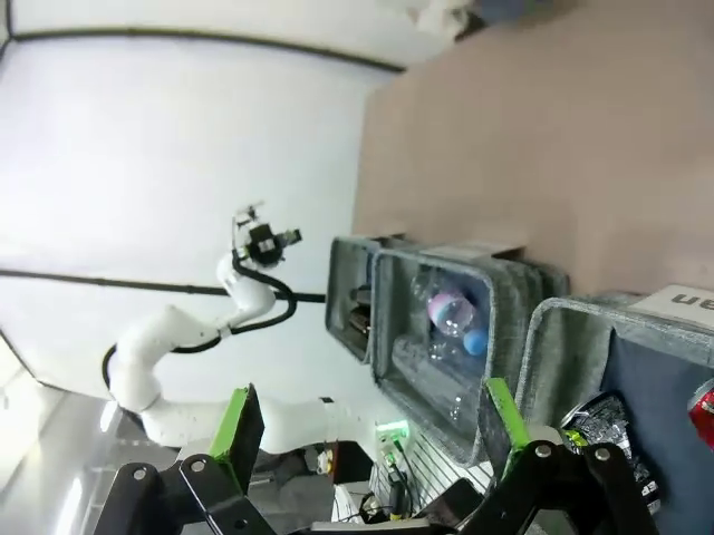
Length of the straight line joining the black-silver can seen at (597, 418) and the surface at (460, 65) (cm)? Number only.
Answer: 56.5
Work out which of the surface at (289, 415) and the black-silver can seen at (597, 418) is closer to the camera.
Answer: black-silver can seen at (597, 418)
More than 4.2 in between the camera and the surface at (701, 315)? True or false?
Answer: True
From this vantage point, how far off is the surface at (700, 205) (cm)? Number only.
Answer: 24.1
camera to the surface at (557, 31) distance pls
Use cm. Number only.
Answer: 38.4
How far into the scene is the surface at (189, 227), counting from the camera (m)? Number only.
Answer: 1.376
